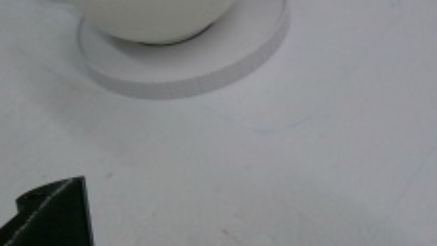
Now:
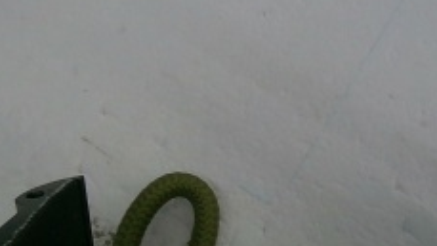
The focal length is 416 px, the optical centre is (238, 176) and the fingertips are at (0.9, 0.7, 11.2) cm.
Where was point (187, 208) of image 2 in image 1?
out of view
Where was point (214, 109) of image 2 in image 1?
[305, 221]
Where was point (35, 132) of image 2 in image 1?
[192, 224]
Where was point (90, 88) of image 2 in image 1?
[227, 201]
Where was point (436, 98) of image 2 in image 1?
out of view
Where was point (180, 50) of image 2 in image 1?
[283, 183]
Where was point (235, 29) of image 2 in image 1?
[318, 174]
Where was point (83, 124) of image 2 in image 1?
[222, 222]
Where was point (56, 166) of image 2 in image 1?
out of view
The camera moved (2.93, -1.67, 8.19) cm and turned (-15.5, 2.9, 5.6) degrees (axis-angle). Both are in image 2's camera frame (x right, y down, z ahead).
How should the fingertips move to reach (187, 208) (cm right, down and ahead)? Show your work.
Match in image 1: out of view, so can't triangulate
Depth by eye: about 11.6 cm
Right of the camera = (x - centre x) * depth / focal length = (187 - 238) * 11.6 / 416 = -1.4 cm
Down from the camera = (y - centre y) * depth / focal length = (208 - 176) * 11.6 / 416 = 0.9 cm
Offset = (right, down, depth) - fingertips = (-1.4, 0.9, 11.6) - (0.9, 0.7, 11.2) = (-2.3, 0.2, 0.4) cm
Between the fingers? maybe
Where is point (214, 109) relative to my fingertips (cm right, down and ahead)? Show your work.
Match in image 1: (305, 221)
Lens distortion: small
With the camera's turn undone = (305, 221) rotated by (15.5, -2.9, -5.6) degrees = (283, 102)
Parallax in x = 283 - 214 = 69 px
Pixels from centre = 283 - 238 = 45 px
Depth = (focal length * move right - pixels from centre * move ahead) / parallax = (416 * 2.93 - 45 * 8.19) / 69 = (1218.88 - 368.55) / 69 = 850.33 / 69 = 12.3 cm
Right of the camera = (x - centre x) * depth / focal length = (214 - 238) * 12.3 / 416 = -0.7 cm
Down from the camera = (y - centre y) * depth / focal length = (109 - 176) * 12.3 / 416 = -2.0 cm
Offset = (right, down, depth) - fingertips = (-0.7, -2.0, 12.3) - (0.9, 0.7, 11.2) = (-1.6, -2.7, 1.1) cm
Between the fingers? no
